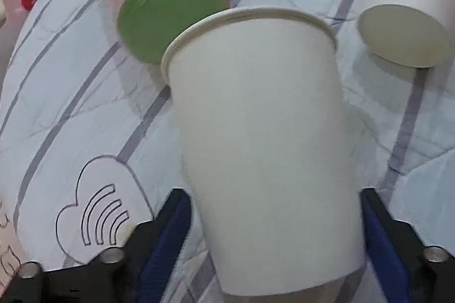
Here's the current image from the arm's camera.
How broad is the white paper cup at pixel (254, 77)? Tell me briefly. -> Around 0.054 metres across.
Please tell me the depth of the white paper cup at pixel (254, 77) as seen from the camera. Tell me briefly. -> Somewhere near 0.090 metres.
